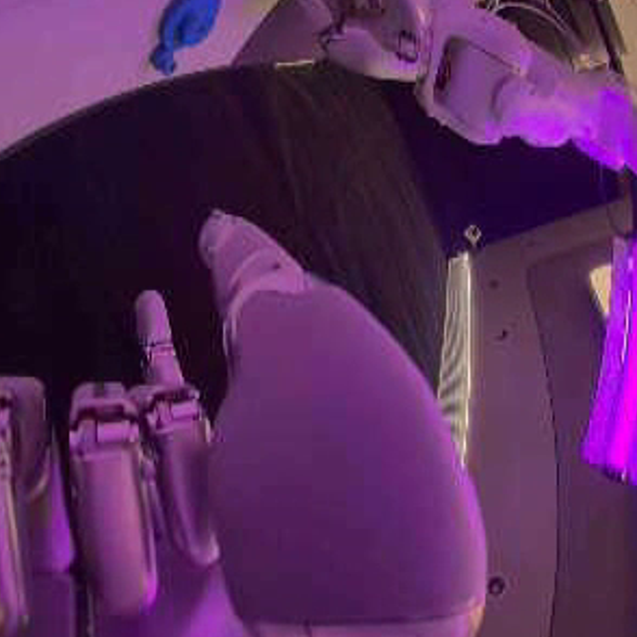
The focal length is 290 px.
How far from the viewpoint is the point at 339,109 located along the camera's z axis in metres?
1.490

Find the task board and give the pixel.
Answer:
[5, 53]

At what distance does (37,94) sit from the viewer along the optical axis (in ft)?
0.379

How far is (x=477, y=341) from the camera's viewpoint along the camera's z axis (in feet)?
6.498

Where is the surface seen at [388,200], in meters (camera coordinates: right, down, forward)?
(0.434, -0.556, 1.717)

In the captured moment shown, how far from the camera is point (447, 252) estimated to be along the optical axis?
2894mm

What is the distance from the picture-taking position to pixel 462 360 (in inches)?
75.45

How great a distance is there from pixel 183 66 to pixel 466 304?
242.3cm

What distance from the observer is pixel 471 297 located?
2.319 meters

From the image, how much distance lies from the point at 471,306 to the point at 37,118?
2.548 meters

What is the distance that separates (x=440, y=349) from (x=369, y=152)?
3.717ft

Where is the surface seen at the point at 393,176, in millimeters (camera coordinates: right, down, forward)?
(527, -757, 1920)

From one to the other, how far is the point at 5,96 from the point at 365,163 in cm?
164.3

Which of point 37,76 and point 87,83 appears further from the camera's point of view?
point 87,83

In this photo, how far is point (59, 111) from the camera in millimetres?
149

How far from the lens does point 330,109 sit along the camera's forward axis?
1.394 metres
